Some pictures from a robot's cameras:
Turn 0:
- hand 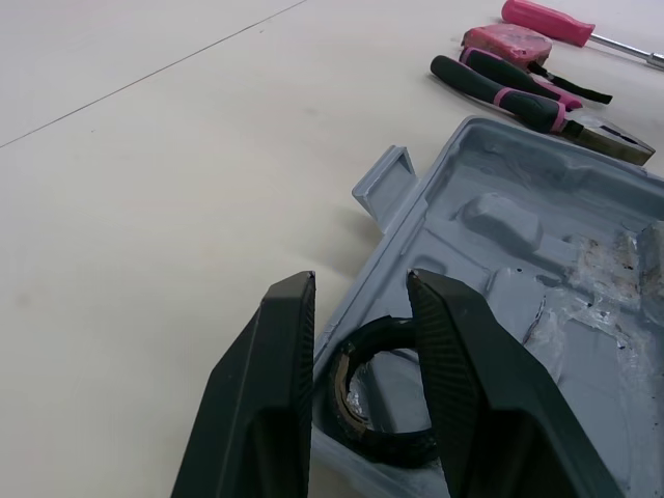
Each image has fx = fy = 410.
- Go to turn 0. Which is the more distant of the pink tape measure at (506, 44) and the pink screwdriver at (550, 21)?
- the pink screwdriver
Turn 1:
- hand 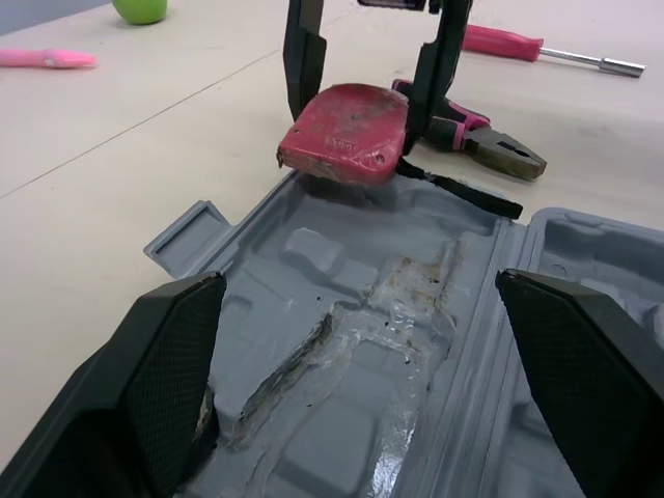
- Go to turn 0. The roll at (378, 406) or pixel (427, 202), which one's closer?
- the roll at (378, 406)
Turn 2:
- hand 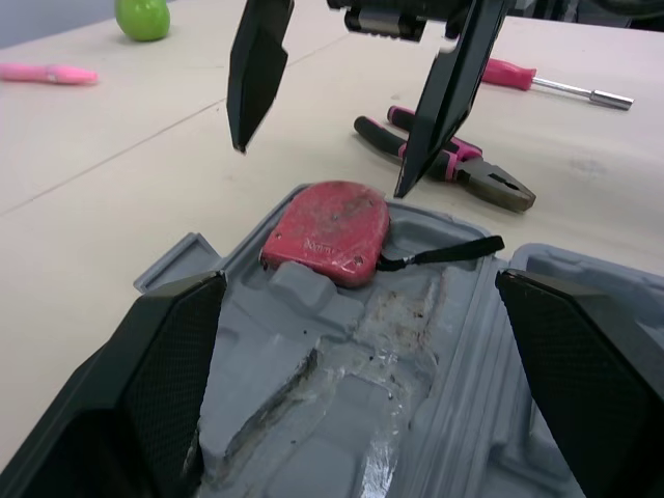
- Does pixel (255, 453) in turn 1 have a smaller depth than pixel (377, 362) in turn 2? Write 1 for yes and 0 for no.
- 1
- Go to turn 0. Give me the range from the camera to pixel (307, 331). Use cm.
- 7.7 centimetres
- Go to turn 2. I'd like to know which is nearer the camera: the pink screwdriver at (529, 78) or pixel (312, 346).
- pixel (312, 346)
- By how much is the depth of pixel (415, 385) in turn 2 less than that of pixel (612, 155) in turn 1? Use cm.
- 10.1 centimetres
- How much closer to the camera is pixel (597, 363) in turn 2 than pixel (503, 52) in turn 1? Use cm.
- 33.7 centimetres
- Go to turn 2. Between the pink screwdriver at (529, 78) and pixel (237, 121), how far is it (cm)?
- 33.5 centimetres
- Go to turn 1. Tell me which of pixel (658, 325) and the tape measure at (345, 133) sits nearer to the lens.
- pixel (658, 325)
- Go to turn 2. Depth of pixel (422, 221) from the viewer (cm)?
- 22.7 centimetres
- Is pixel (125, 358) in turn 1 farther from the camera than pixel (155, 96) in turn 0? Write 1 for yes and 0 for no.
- 0
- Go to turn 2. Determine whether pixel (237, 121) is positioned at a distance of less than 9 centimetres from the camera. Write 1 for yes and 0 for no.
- 0
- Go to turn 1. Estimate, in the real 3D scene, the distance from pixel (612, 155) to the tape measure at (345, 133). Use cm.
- 18.3 centimetres
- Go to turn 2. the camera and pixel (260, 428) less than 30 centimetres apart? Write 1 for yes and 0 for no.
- 1
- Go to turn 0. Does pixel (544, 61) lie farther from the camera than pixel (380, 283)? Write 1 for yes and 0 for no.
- 1
